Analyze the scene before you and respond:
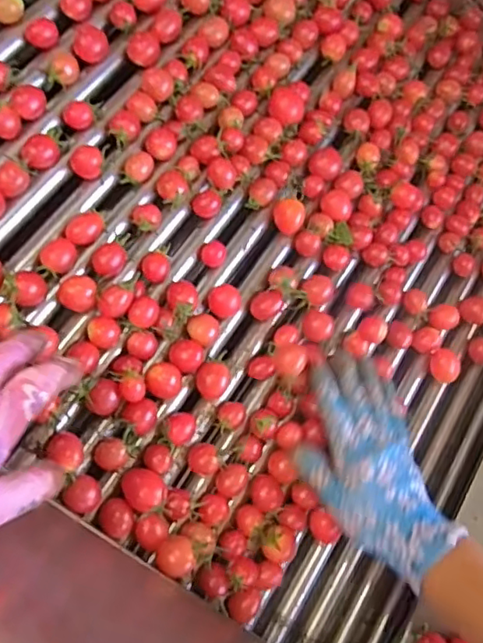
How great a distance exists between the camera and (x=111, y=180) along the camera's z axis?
0.485 meters

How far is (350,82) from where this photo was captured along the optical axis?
584 millimetres

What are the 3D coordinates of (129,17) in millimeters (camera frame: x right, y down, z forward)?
(-97, -263, 501)

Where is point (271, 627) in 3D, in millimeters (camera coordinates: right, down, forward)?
(25, 259, 480)

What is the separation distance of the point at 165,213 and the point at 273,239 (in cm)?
10.8

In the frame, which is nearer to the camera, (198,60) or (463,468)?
(198,60)

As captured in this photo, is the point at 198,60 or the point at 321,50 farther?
the point at 321,50

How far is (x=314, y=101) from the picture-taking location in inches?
22.85

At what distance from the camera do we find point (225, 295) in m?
0.493

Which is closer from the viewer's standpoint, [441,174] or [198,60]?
[198,60]

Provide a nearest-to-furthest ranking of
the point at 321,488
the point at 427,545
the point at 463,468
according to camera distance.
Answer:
the point at 427,545 → the point at 321,488 → the point at 463,468

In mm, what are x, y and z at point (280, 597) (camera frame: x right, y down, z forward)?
(33, 238, 489)

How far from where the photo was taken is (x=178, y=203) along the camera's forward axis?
0.491 m

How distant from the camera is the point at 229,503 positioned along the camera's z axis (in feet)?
1.579

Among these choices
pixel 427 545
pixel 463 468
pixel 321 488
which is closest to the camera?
pixel 427 545

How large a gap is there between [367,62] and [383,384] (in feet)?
1.109

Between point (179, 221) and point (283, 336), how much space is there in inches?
5.41

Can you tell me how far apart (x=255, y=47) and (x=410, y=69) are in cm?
18.9

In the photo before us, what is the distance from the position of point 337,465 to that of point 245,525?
3.54 inches

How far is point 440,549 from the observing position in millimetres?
410

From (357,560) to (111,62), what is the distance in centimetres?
49.8

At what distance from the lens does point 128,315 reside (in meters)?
0.453

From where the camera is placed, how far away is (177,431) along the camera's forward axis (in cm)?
46.0
